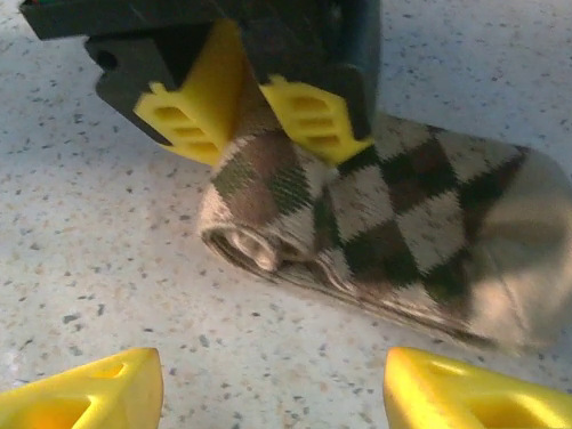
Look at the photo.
How far do you reckon the point at (461, 226) is from the point at (415, 105)? Measure in cm. A rough figure will do. Don't use digits.
Answer:
seven centimetres
Which is nearer to us in this shot, the point at (415, 105) or the point at (461, 226)?
Answer:
the point at (461, 226)
i need the depth for the point at (184, 272)
Measure in cm. A rough figure will do. Don't use digits.
Answer:
sixteen centimetres
How far off is the point at (293, 169) from whoever took this picture? Measure in cm. A rough figure will do. Don't use digits.
Answer:
thirteen centimetres
What's the distance to the point at (453, 249) from the camera position? Measure in cm. A rough figure will do. Don't use digits.
Answer:
fifteen centimetres
The point at (473, 195) — depth? Measure in cm. A rough figure will do. Don't use digits.
Answer:
sixteen centimetres
the depth at the point at (40, 124)? Measure in cm. A rough figure will do. Don't use digits.
Answer:
eighteen centimetres
